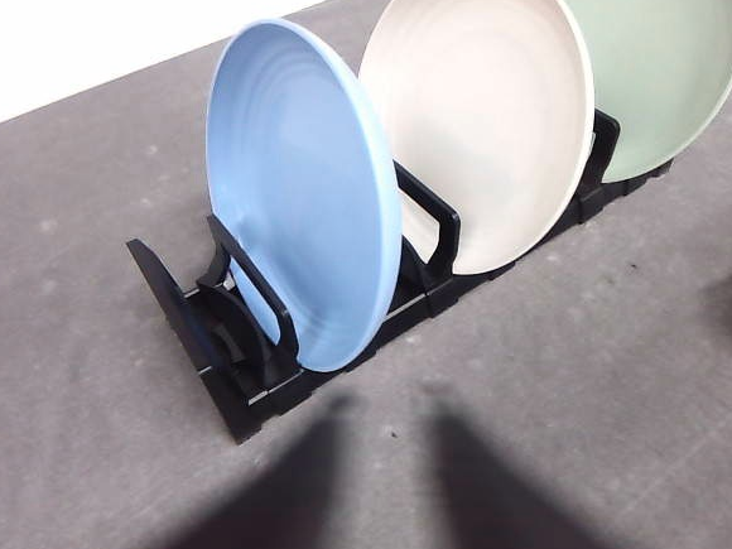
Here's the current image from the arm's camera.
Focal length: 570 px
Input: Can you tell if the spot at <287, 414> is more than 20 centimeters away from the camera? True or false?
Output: true
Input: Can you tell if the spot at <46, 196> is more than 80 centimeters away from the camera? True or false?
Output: false
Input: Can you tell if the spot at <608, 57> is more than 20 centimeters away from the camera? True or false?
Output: true
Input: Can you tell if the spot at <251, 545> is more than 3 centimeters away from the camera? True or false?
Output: true
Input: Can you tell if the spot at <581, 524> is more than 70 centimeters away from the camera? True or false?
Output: false
